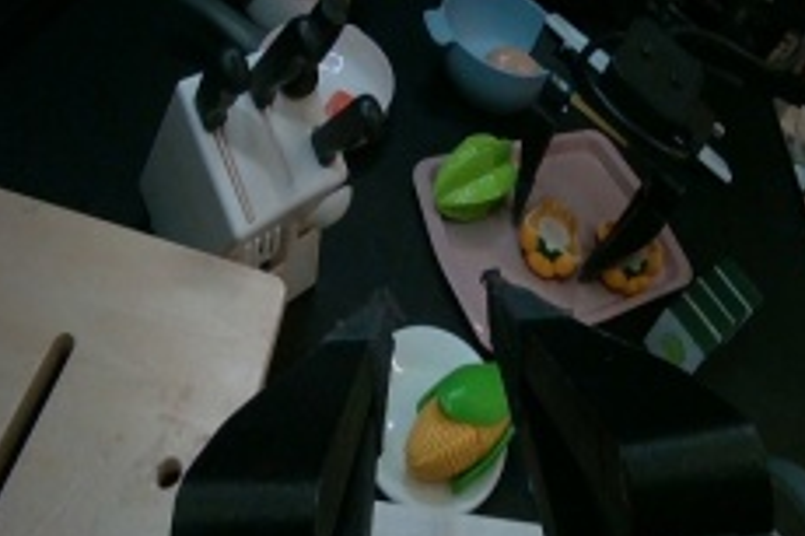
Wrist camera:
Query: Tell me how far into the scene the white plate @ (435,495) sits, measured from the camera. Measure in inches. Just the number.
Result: 12.0
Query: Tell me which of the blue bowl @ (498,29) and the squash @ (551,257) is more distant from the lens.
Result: blue bowl
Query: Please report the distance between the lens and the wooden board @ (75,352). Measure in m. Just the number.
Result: 0.203
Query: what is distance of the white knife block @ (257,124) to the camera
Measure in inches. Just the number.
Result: 10.5
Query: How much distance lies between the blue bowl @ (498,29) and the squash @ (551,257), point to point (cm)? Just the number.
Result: 22.1
